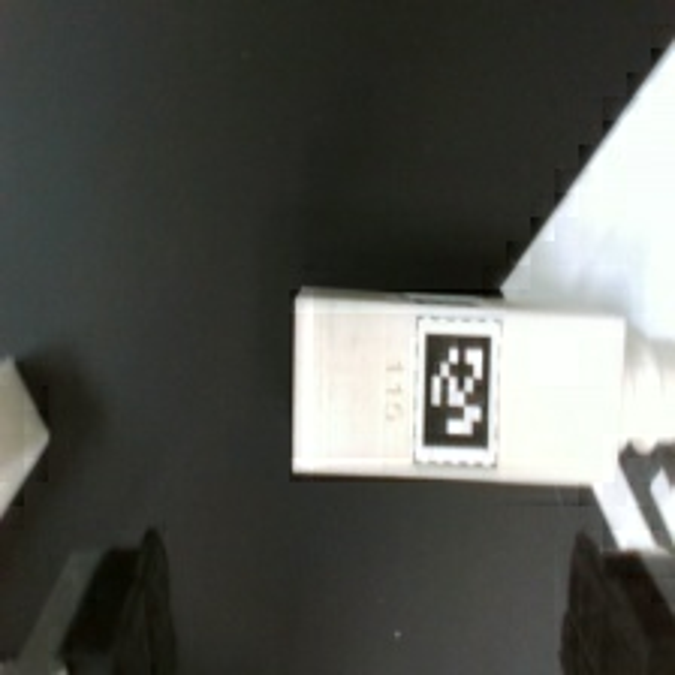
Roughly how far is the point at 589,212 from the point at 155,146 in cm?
15.5

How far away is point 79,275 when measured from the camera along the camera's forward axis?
17.0 centimetres

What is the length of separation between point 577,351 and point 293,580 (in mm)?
107

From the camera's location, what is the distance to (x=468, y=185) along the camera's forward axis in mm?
171

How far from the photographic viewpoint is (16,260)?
0.17m

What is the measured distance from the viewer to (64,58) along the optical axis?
0.17 metres

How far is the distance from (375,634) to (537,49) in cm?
13.3

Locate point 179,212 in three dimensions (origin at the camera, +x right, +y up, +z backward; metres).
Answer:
(-0.058, 0.024, -0.169)

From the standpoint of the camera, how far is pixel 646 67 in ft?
0.56

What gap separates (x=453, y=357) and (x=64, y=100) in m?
0.14

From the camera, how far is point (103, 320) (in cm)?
17.1

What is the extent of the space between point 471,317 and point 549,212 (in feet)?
0.17

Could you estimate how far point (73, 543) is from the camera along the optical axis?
6.89 inches

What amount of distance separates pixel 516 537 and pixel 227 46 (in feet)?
0.48

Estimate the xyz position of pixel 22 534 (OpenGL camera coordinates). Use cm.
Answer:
(-11.7, -4.2, -17.4)

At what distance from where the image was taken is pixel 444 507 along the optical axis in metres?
0.18

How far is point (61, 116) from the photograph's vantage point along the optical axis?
167mm

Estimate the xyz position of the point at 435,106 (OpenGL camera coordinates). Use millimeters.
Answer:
(33, 45, -169)
